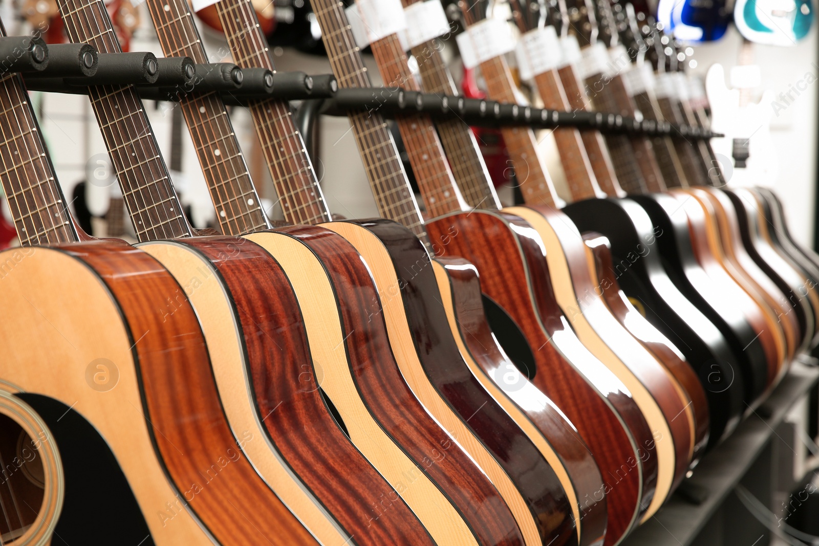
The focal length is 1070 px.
- Give me the longest visible dimension of the guitar body at pixel (615, 345). [feet] Digits only.
= 1.5
